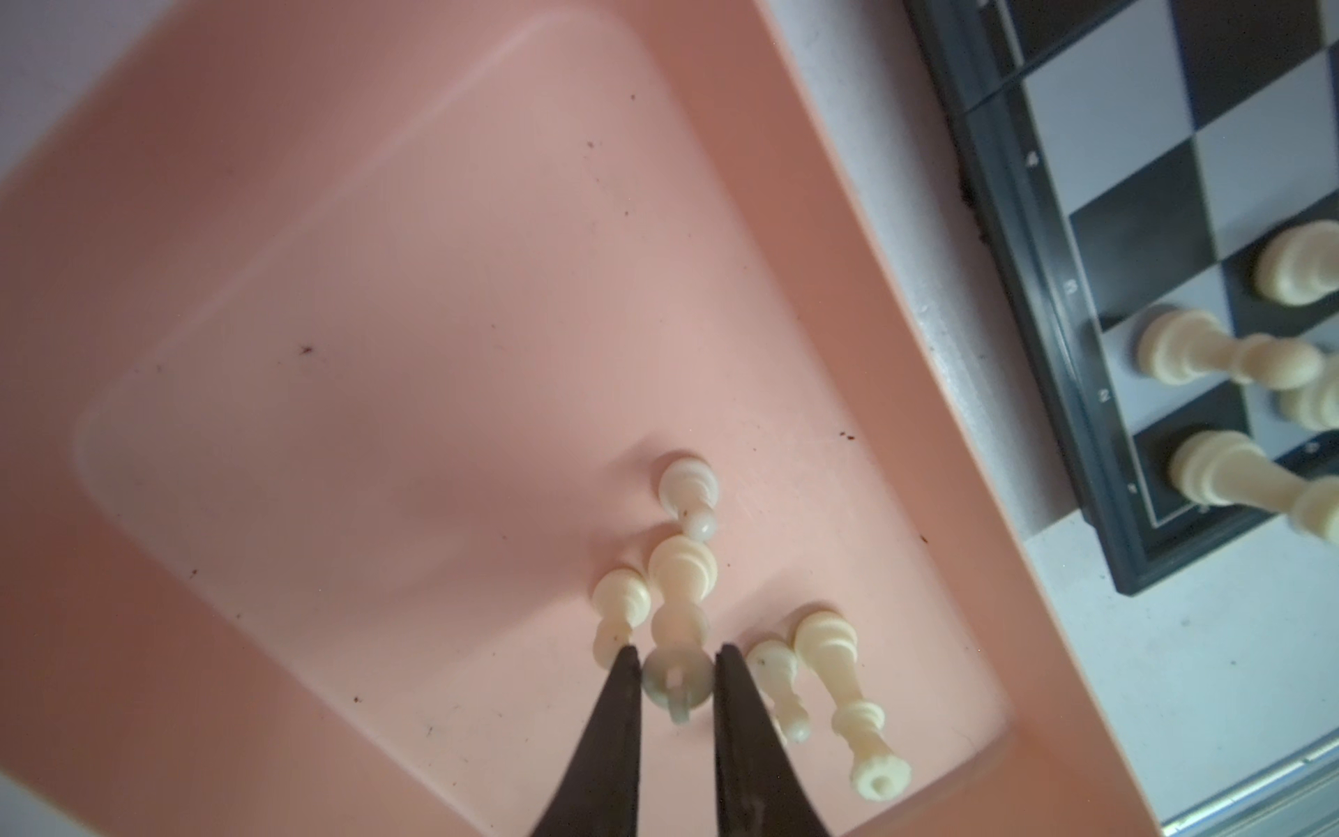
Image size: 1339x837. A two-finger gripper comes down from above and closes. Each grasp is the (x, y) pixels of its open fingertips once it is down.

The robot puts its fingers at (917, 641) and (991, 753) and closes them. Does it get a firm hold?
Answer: No

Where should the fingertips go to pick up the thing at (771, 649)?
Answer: [[775, 618], [875, 723]]

